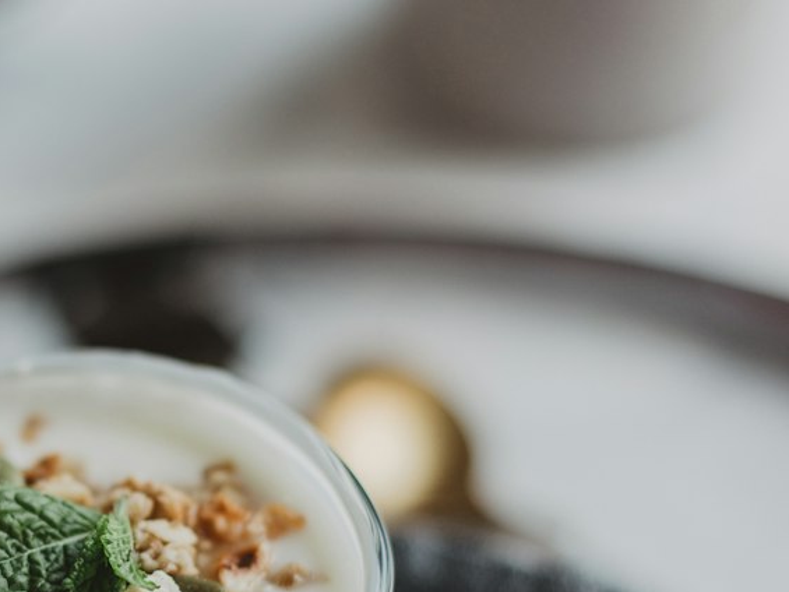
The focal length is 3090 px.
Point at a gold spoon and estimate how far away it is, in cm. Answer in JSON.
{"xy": [402, 447], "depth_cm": 53.3}
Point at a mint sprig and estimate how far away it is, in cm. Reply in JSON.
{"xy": [16, 557], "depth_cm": 38.5}
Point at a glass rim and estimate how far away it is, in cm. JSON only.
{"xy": [118, 363], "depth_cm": 42.3}
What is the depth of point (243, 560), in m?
0.399
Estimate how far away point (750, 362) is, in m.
0.552
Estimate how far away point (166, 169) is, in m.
0.641
